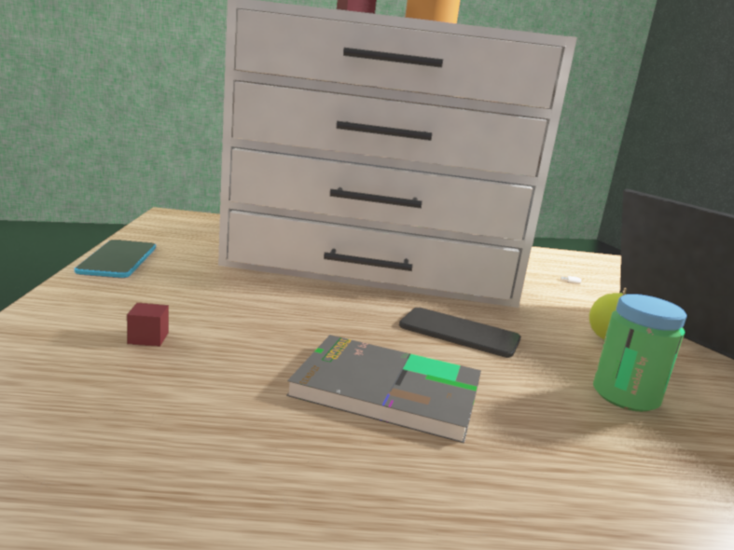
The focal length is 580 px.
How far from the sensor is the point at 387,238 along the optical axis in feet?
2.84

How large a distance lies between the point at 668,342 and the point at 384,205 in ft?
1.37

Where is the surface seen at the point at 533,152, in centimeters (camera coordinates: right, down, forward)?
(23.0, -17.0, 80.9)

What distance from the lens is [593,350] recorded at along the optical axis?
2.526ft

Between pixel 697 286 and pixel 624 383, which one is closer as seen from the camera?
pixel 624 383

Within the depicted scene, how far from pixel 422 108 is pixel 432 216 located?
0.501 ft

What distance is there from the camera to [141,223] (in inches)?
42.88

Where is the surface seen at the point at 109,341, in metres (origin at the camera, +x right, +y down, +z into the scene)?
(-0.283, 0.073, 0.641)

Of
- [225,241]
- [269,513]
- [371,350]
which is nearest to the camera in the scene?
[269,513]

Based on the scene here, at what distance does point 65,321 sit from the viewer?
0.68 m

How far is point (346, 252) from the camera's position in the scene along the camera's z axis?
2.883ft

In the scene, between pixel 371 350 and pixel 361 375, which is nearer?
pixel 361 375

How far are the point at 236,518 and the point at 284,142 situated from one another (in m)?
0.56

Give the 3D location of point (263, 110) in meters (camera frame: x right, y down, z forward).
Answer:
(-0.147, -0.233, 0.825)

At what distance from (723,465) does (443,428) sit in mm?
269

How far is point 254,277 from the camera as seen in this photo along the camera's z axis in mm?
885

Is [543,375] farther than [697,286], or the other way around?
[697,286]

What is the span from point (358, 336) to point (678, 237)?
45.8cm

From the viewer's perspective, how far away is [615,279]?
43.36 inches

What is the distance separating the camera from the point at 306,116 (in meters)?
0.82

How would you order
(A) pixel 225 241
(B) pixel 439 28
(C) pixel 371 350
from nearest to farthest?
(C) pixel 371 350 < (B) pixel 439 28 < (A) pixel 225 241

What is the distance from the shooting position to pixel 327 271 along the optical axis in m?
0.89

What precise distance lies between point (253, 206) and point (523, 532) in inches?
24.00
